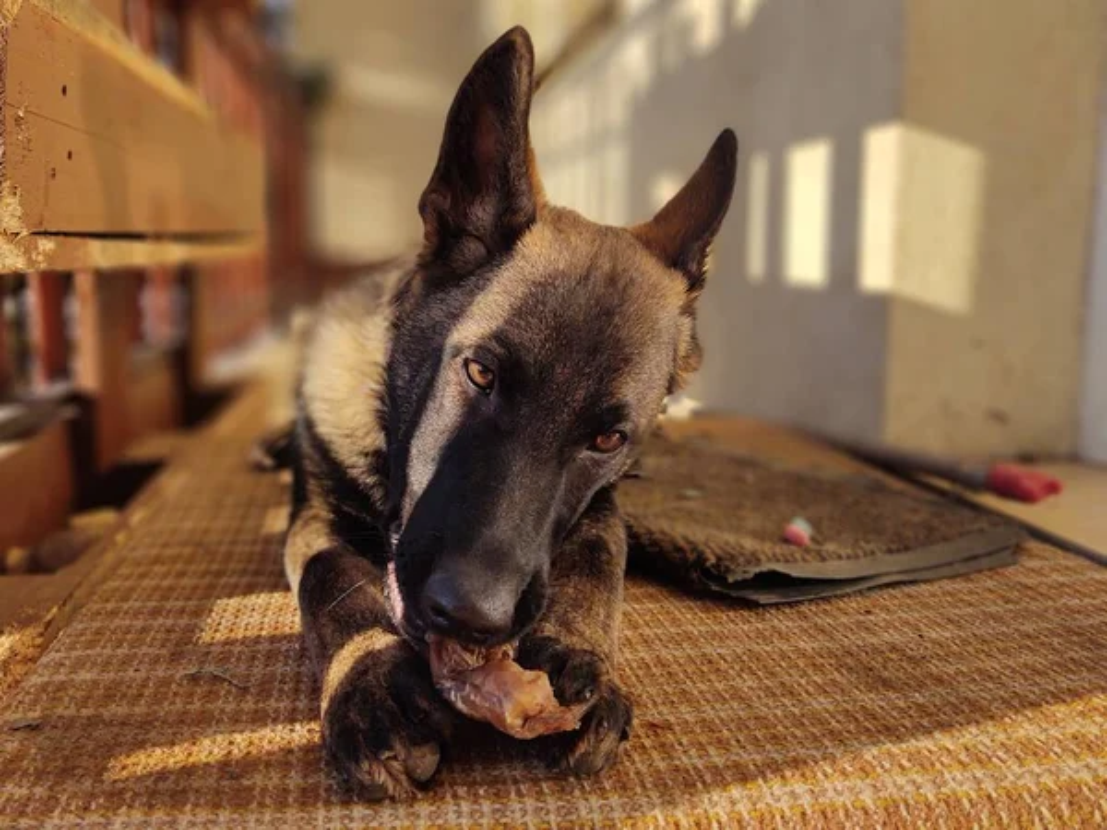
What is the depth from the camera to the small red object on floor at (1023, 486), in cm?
74.4
